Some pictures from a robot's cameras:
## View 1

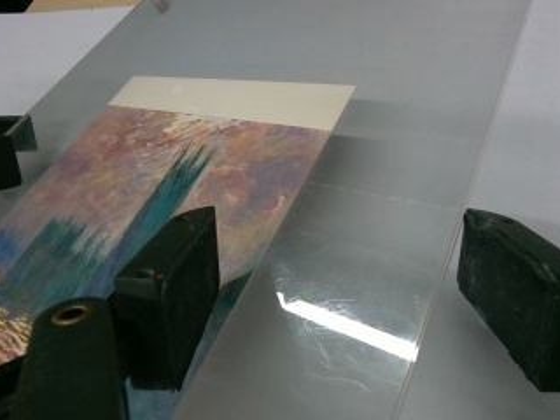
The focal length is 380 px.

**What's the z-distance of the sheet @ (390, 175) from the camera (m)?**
Around 0.143 metres.

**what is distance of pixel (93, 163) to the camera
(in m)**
Around 0.171 metres.

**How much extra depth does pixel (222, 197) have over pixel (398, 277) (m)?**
Around 0.020 metres.

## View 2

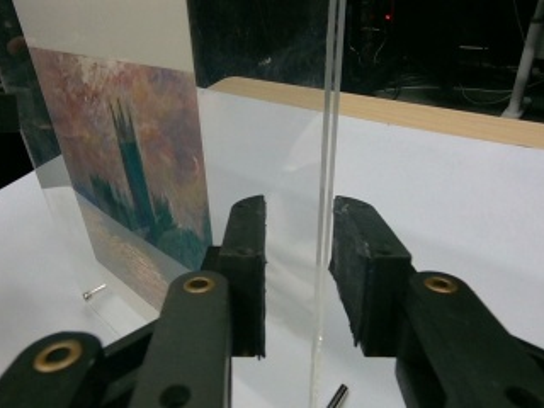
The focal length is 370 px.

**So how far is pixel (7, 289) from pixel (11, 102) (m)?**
Around 0.232 metres.

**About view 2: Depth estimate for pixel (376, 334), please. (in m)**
Around 0.076 metres.

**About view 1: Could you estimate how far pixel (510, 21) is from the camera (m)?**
Around 0.144 metres.

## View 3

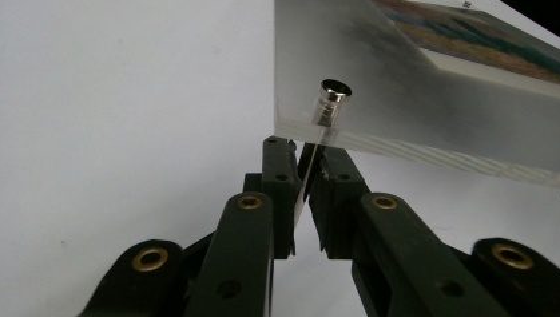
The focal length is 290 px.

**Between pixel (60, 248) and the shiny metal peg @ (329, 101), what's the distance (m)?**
Around 0.129 metres.

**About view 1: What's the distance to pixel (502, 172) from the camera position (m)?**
Around 0.124 metres.

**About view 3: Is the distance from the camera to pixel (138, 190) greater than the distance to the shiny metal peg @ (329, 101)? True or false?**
True.

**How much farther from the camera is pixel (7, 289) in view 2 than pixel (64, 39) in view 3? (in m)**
0.172 metres.

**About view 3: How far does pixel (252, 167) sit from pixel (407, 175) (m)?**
Around 0.101 metres.

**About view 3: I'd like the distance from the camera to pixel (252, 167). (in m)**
Around 0.167 metres.

